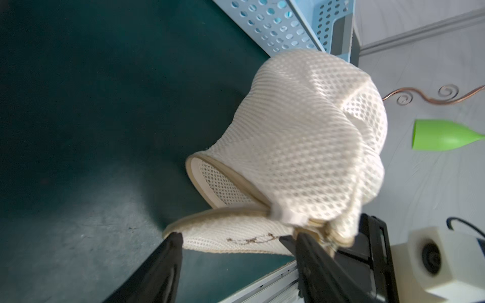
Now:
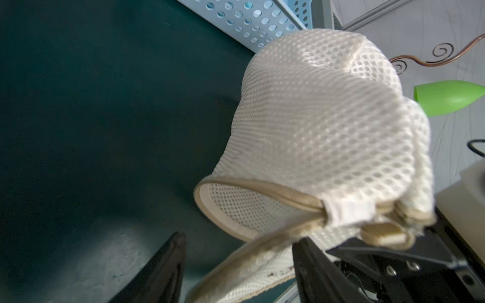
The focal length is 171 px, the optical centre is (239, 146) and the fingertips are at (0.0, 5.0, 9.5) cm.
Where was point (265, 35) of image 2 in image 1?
[286, 48]
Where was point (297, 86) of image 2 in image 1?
[294, 106]
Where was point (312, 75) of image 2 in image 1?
[309, 101]
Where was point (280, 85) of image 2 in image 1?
[282, 99]
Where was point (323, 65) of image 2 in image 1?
[327, 90]
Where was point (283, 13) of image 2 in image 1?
[307, 33]
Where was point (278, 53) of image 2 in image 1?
[291, 66]
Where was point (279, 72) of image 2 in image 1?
[285, 86]
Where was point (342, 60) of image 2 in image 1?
[344, 92]
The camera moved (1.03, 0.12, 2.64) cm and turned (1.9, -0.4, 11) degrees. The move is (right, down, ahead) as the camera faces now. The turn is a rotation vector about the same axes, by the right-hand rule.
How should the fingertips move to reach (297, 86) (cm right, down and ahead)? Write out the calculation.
In image 1: (294, 106)
Lens distortion: small, but non-square pixels can throw off triangulation
Depth by eye ≈ 9.8 cm
Right of the camera ≈ 3.4 cm
Down from the camera ≈ -3.2 cm
From the fingertips = (right, down, depth) - fingertips = (3.4, -3.2, 9.8) - (0.0, 5.0, 9.5) = (3.4, -8.2, 0.3) cm
Would closing now pinch that exact spot? no
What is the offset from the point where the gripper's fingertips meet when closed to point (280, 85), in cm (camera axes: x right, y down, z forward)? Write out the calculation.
In image 1: (282, 99)
Lens distortion: small, but non-square pixels can throw off triangulation
Depth by eye ≈ 10.4 cm
Right of the camera ≈ 2.5 cm
Down from the camera ≈ -3.5 cm
From the fingertips = (right, down, depth) - fingertips = (2.5, -3.5, 10.4) - (0.0, 5.0, 9.5) = (2.5, -8.5, 0.9) cm
Would closing now pinch that exact spot? no
